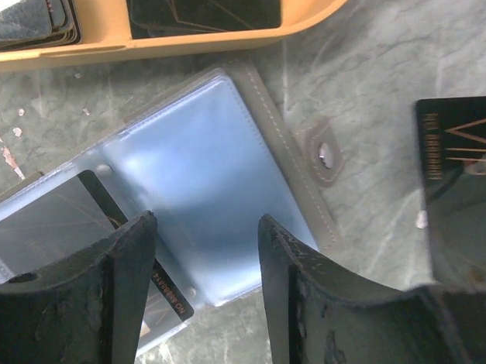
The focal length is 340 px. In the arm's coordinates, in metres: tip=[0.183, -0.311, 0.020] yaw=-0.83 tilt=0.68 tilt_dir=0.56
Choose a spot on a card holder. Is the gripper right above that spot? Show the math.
Card holder: at (203, 169)
Where the gripper would land: (205, 215)
Gap right in the image ≈ -0.001 m
Gap up in the image ≈ 0.021 m
Image right, in the arm's axes = (cos(yaw), sin(yaw)) = (cos(-0.83), sin(-0.83)) = (0.675, -0.738)
Image up, in the arm's axes = (-sin(yaw), cos(yaw)) = (0.738, 0.675)
Move = gap right × image right + gap up × image up = -0.001 × (0.675, -0.738) + 0.021 × (0.738, 0.675) = (0.015, 0.015) m
Goal = tip + move = (0.183, -0.311) + (0.015, 0.015) = (0.198, -0.296) m
Length of the move = √(0.015² + 0.015²) = 0.021 m
Lined up (within 0.02 m)? 0.021 ≥ 0.02, so no
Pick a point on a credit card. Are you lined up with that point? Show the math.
Credit card: at (465, 217)
Where the gripper would land: (205, 215)
Gap right in the image ≈ 0.076 m
Gap up in the image ≈ 0.015 m
Image right, in the arm's axes = (cos(yaw), sin(yaw)) = (cos(-0.83), sin(-0.83)) = (0.675, -0.738)
Image up, in the arm's axes = (-sin(yaw), cos(yaw)) = (0.738, 0.675)
Move = gap right × image right + gap up × image up = 0.076 × (0.675, -0.738) + 0.015 × (0.738, 0.675) = (0.062, -0.046) m
Goal = tip + move = (0.183, -0.311) + (0.062, -0.046) = (0.245, -0.357) m
Length of the move = √(0.062² + (-0.046)²) = 0.077 m
Lined up (within 0.02 m)? 0.077 ≥ 0.02, so no
